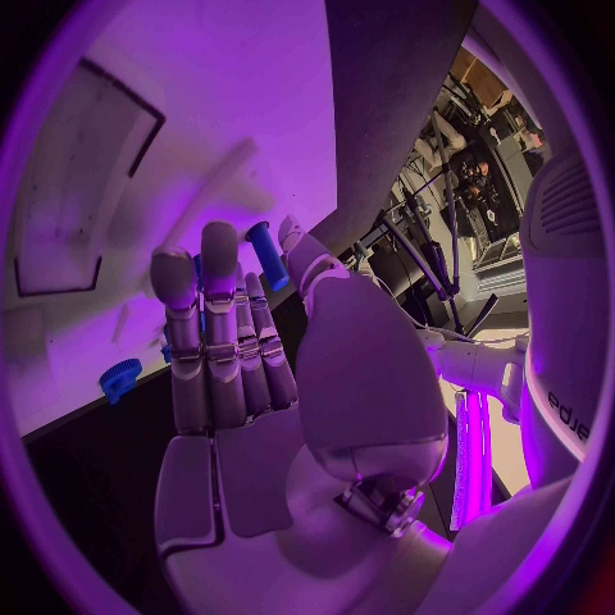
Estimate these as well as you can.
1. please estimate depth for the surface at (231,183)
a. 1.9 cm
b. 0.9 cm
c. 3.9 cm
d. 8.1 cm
d
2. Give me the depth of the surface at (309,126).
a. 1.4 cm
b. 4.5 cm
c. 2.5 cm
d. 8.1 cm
d
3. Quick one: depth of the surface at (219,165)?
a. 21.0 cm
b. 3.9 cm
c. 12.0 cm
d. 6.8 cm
d
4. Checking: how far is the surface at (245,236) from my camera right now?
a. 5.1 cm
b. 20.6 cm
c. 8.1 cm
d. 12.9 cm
d
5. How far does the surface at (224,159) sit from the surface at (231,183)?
1.4 cm
